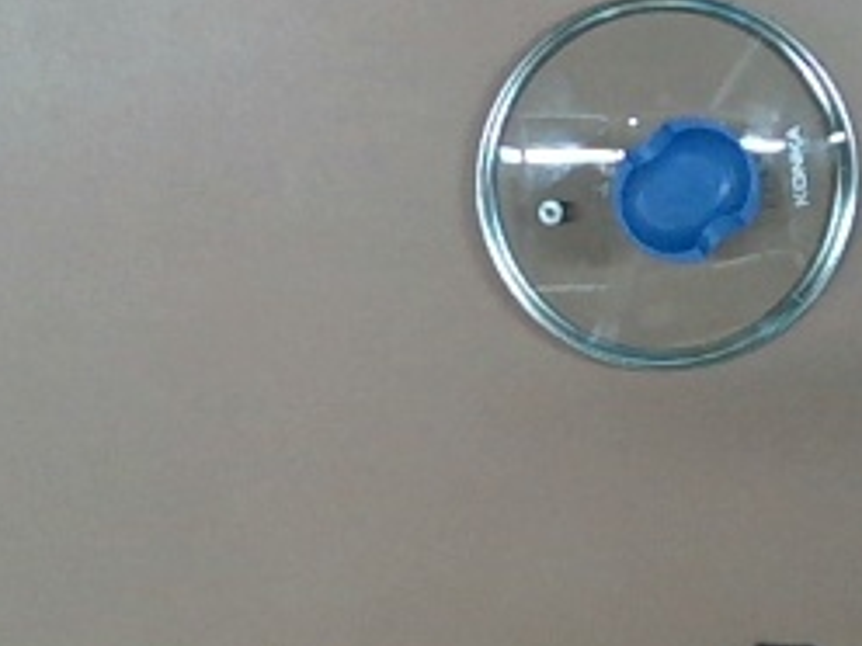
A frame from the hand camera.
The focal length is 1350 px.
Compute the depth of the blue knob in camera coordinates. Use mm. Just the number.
556
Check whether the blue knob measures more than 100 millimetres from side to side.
No.
